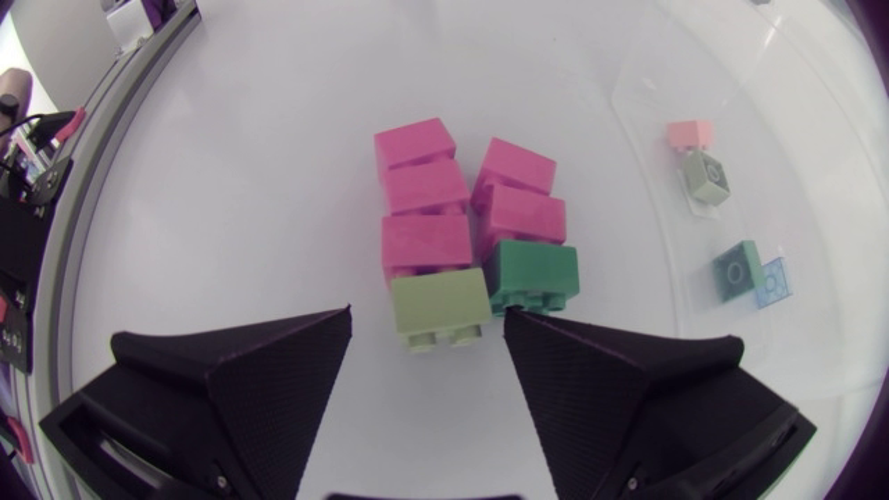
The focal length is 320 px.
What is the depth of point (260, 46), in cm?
21.6
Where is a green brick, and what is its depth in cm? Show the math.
Pixel: (442, 307)
Edge pixels: (396, 316), (489, 304)
Size in pixels = √((489 − 396)² + (316 − 304)²) = 94 px
Actual size ≈ 3.1 cm
Depth = focal length × actual size / size in pixels = 320 × 3.1 / 94 = 10.6 cm
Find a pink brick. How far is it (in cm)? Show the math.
Pixel: (427, 189)
Edge pixels: (385, 189), (466, 186)
Size in pixels = √((466 − 385)² + (189 − 186)²) = 81 px
Actual size ≈ 3.1 cm
Depth = focal length × actual size / size in pixels = 320 × 3.1 / 81 = 12.2 cm
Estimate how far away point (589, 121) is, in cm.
19.4
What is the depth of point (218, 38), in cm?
23.0
